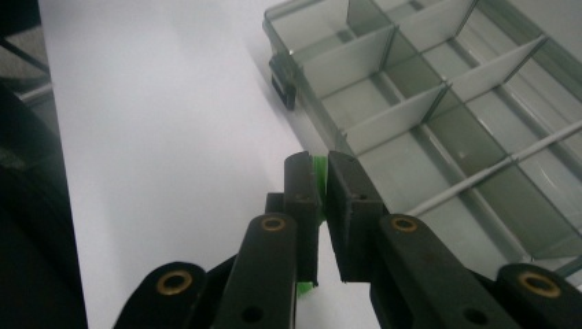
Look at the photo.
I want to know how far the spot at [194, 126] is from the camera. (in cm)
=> 20.6 cm
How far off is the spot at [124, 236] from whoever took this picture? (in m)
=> 0.182 m
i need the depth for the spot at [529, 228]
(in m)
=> 0.146 m
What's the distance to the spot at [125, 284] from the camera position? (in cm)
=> 17.1 cm
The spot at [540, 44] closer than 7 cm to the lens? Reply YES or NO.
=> NO
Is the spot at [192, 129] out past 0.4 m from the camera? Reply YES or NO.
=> NO
